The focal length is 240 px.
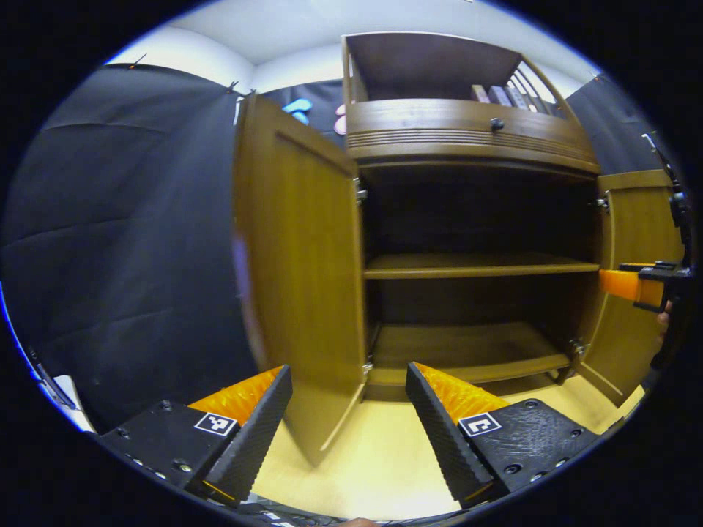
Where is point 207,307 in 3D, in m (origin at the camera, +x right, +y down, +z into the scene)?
(-0.468, 0.161, 0.645)

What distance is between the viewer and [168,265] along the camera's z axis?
52.4 cm

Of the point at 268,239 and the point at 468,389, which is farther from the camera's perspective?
the point at 268,239

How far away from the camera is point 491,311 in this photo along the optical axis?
2.038 feet

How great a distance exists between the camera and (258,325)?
0.157 meters

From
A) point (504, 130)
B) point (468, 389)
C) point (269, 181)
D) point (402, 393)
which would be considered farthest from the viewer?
point (402, 393)

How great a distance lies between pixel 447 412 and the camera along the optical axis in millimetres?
74

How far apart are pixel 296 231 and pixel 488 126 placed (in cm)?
37.4

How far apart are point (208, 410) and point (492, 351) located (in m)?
0.598

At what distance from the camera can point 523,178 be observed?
358 millimetres

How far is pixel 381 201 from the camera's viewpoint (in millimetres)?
652

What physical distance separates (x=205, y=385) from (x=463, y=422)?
884mm

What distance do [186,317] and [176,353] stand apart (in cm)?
14.4

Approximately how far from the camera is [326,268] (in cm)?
27.2

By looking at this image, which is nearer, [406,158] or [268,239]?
[268,239]

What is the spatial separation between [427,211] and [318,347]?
52.6cm

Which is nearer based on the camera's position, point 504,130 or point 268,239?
point 268,239

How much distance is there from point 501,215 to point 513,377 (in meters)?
0.487

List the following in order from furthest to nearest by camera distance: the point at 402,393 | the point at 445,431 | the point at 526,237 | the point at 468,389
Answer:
the point at 526,237, the point at 402,393, the point at 468,389, the point at 445,431

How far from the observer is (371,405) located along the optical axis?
452mm

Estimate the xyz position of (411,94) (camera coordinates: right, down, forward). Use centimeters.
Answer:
(20.9, -68.4, 60.5)

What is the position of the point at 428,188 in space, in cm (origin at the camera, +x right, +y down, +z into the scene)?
(21.5, -24.2, 60.6)

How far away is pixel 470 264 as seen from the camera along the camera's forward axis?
362mm
